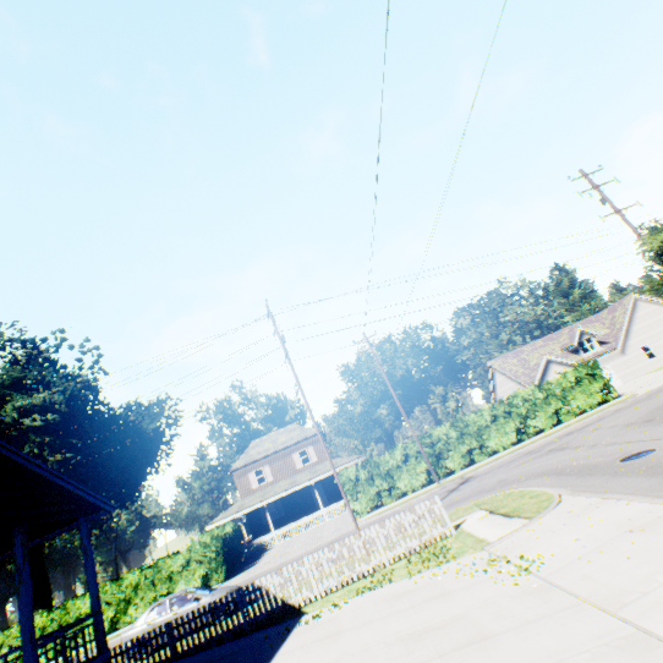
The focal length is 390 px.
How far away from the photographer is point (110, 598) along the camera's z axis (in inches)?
1054

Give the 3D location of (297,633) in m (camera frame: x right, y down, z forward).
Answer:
(-0.83, 7.07, 9.48)

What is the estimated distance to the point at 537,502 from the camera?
1305 cm

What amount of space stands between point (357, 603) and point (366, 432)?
7276cm

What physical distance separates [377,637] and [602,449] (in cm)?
1351

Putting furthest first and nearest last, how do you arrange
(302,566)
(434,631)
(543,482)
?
(543,482) > (302,566) > (434,631)

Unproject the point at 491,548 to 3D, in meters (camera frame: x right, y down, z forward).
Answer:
(4.22, 5.80, 11.03)

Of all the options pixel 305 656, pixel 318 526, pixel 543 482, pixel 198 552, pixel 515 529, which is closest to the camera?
pixel 305 656

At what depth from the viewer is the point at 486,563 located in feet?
32.9

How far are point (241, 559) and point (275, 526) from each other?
4.97 m

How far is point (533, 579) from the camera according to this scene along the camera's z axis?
820cm

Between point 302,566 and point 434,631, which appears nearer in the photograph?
point 434,631

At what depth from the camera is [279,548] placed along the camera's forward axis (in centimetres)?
3259

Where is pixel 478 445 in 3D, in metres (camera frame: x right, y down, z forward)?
(11.36, 8.90, 31.76)

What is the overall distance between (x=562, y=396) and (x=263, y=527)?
3000 centimetres

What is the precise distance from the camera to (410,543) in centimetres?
1383

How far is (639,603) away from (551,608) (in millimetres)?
1286

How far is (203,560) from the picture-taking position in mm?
27472

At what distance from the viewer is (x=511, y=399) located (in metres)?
32.0

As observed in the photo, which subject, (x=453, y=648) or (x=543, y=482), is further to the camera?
(x=543, y=482)

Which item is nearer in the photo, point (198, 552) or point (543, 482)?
point (543, 482)

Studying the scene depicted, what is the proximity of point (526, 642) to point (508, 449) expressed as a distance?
25846 mm

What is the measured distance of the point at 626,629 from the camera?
18.5 ft
